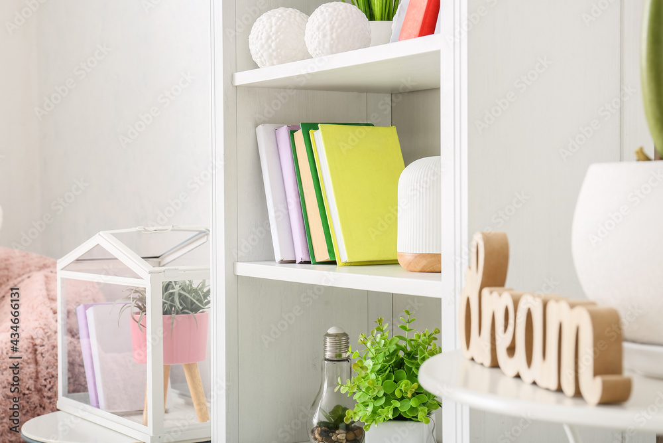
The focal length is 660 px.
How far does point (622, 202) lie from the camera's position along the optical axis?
0.60 m

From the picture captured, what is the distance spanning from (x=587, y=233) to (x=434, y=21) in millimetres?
475

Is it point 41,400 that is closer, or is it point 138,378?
point 138,378

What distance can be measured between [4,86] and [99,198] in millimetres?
648

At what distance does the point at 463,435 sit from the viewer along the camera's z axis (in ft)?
2.68

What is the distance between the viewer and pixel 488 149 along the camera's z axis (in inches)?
32.3

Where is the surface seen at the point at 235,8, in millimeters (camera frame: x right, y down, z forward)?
(-187, -416, 1280)

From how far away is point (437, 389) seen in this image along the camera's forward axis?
1.77 feet

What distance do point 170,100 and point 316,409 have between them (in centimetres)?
136

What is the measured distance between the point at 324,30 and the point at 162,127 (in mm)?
1300

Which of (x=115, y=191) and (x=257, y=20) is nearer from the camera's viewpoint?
(x=257, y=20)

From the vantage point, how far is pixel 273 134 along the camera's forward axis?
129 cm

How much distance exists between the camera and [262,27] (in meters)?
1.20

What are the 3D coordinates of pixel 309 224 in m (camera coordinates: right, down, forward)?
(-0.04, 0.01, 1.22)

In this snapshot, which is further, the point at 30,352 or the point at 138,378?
the point at 30,352

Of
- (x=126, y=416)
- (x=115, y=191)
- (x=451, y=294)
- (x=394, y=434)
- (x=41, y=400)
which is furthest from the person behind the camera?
(x=115, y=191)

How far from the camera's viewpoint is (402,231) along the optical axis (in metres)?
1.04

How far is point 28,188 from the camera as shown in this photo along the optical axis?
2707 mm

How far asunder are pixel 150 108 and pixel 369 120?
3.81ft

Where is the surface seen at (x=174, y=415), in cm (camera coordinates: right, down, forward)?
(-36, 45, 152)

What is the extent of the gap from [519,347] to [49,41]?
8.52 feet

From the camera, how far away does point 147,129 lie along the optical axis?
232 cm

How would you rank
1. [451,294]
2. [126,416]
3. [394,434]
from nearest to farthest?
[451,294]
[394,434]
[126,416]
